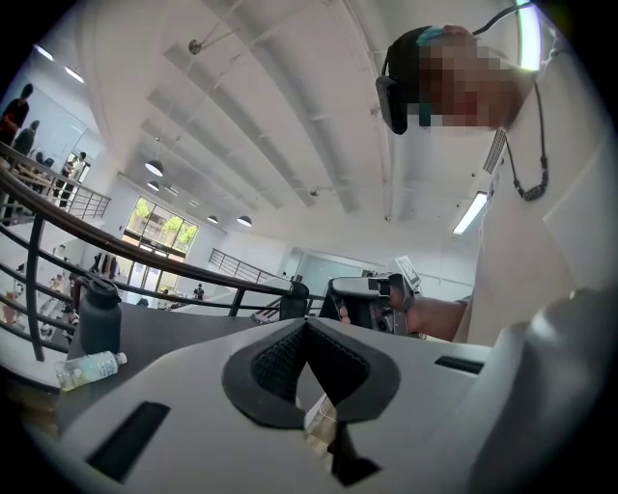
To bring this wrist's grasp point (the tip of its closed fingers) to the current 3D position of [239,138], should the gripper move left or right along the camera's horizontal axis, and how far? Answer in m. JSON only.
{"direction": "left", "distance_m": 1.236}

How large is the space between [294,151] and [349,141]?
0.972 m

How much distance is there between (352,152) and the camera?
7.006 feet

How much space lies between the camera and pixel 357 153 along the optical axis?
2121 millimetres

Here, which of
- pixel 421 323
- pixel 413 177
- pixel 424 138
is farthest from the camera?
pixel 413 177

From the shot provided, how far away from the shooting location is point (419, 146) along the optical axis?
5.195ft

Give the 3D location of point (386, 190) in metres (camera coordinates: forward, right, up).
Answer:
(2.513, 1.513, 1.086)

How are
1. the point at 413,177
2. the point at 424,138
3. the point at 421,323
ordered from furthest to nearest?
the point at 413,177, the point at 424,138, the point at 421,323

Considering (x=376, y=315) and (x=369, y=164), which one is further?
(x=369, y=164)

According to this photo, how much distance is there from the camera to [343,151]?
2176 mm

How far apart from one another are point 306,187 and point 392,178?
1798mm

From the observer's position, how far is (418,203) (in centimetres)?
255.3

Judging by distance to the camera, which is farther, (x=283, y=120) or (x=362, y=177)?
(x=362, y=177)

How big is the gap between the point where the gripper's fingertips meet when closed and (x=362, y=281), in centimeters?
14.2

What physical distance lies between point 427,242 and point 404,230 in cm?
68.8

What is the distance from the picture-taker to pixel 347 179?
2.716 metres

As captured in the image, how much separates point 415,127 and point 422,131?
0.373 ft

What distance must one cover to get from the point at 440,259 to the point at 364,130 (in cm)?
340.0

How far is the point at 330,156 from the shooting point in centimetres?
236.1

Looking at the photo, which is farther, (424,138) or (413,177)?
(413,177)

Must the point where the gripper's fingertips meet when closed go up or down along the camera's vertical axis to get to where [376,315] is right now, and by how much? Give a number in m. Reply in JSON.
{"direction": "down", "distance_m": 0.070}

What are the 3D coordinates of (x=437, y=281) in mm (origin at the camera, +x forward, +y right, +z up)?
(2850, 3197, -856)

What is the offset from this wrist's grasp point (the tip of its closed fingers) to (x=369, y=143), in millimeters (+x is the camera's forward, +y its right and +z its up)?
(1768, 935, 1655)

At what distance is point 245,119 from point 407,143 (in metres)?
2.548

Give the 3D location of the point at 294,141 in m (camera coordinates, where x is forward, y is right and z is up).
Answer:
(2.154, -0.224, 1.792)

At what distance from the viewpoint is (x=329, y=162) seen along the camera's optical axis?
95.14 inches

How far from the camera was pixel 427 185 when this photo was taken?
6.923 ft
